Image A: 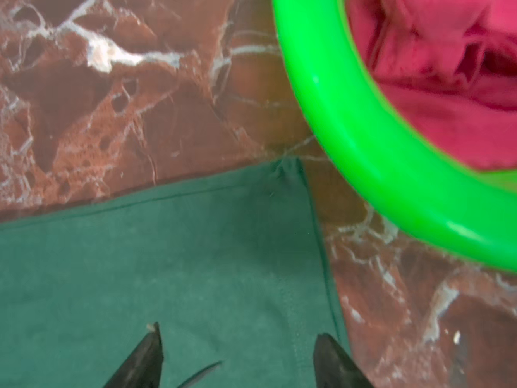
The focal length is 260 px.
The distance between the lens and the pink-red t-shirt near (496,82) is 13.4 centimeters.
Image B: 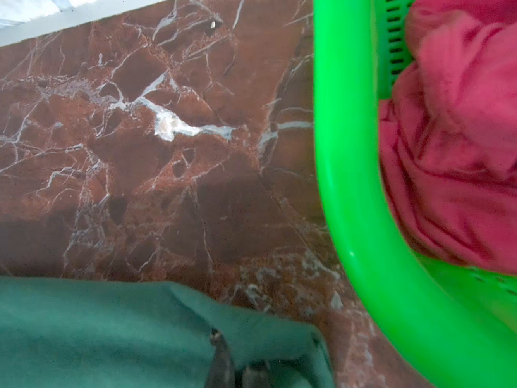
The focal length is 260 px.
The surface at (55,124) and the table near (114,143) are 6.5 centimeters apart.
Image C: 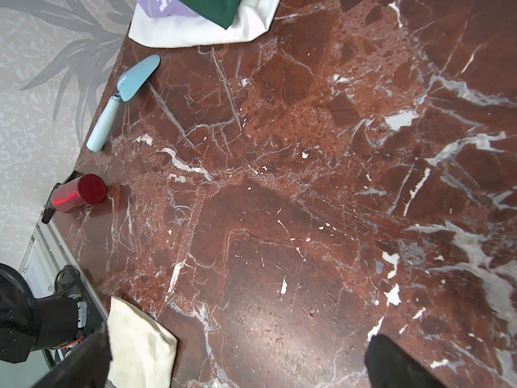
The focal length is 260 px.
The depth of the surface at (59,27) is 48.7 centimeters.
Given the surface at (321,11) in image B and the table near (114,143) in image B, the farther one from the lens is the table near (114,143) in image B.
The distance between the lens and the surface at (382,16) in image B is 17.1 centimeters.
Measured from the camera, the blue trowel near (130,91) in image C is 41.0 centimeters away.
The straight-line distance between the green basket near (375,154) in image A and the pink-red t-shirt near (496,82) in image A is 12.2 centimeters.
